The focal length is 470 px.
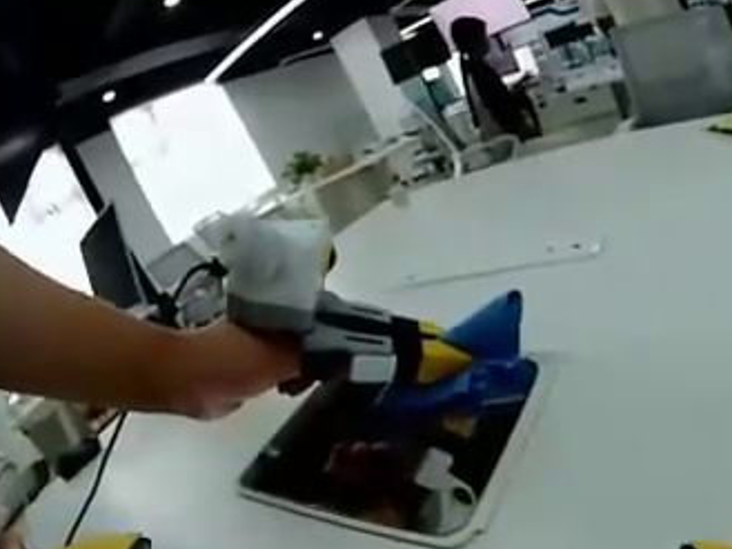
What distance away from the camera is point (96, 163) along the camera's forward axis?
13.463 ft

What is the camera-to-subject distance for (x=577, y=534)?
181 millimetres

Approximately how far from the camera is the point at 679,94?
1.191 meters

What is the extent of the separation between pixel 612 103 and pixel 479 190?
71.52 inches

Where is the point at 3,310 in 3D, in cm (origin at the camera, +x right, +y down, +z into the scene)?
(-21.5, 1.2, 21.6)

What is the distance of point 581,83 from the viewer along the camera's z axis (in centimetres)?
229.2

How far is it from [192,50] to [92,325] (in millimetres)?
4833

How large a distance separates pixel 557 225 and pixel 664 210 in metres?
0.142

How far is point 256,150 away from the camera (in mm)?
5362

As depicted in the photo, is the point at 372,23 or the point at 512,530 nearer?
the point at 512,530

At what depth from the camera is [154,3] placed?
3119 millimetres

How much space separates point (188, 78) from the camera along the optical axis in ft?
15.997

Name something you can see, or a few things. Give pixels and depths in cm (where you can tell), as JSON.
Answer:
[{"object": "mirror", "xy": [377, 461]}, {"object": "blue cloth", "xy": [488, 350], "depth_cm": 33.0}]

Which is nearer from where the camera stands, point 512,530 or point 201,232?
point 512,530

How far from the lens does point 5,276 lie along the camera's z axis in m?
0.222

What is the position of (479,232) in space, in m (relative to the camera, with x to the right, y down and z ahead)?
(0.166, -0.064, 0.675)

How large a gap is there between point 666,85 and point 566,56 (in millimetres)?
4979

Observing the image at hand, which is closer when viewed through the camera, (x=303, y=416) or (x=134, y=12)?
(x=303, y=416)
